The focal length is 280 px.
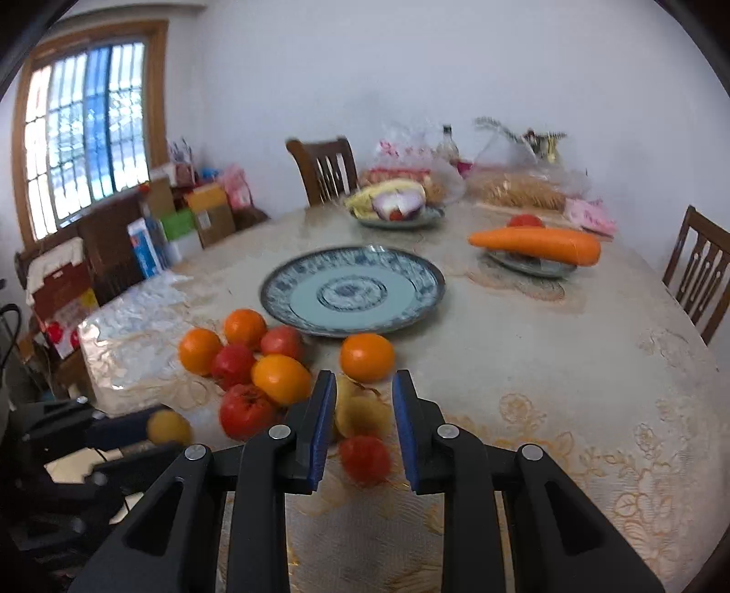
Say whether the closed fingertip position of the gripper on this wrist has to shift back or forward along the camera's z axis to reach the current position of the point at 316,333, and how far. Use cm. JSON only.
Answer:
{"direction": "forward", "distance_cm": 6.9}

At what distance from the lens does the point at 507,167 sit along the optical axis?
64.4cm

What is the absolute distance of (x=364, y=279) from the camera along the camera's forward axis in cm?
29.7

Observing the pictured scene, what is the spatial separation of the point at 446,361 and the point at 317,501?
0.130 m

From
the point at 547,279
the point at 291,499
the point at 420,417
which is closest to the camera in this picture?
the point at 420,417

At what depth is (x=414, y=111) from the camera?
1043 mm

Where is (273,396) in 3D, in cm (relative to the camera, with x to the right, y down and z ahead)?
(-5.2, 5.1, 14.8)

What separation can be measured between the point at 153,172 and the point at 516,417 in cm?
215.0

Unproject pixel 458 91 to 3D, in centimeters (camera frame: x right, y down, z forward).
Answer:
(40.2, -92.9, 90.4)

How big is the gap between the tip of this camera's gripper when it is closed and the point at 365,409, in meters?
0.018

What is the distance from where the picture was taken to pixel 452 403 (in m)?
0.164

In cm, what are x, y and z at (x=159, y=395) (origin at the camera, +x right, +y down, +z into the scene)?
(-15.9, 6.8, 16.6)

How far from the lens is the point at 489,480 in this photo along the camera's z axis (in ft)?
0.181

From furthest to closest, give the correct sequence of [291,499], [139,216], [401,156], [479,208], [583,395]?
1. [139,216]
2. [401,156]
3. [479,208]
4. [583,395]
5. [291,499]

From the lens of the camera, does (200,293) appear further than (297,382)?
Yes

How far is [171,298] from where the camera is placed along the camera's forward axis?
0.296m

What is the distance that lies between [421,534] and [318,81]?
1666 millimetres

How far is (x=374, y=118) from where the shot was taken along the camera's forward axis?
1.138 meters

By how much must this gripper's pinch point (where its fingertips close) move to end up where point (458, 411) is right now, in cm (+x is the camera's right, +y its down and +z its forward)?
(5.6, 2.8, 2.8)

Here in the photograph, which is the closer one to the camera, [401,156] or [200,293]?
[200,293]

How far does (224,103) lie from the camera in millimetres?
1388

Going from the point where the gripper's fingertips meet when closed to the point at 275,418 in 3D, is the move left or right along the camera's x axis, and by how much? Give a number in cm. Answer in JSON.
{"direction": "left", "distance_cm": 5.2}

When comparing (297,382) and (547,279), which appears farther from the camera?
(547,279)

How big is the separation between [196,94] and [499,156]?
222.7cm

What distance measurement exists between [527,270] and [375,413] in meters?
0.267

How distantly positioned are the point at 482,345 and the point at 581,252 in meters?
0.209

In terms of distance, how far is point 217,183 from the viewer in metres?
1.624
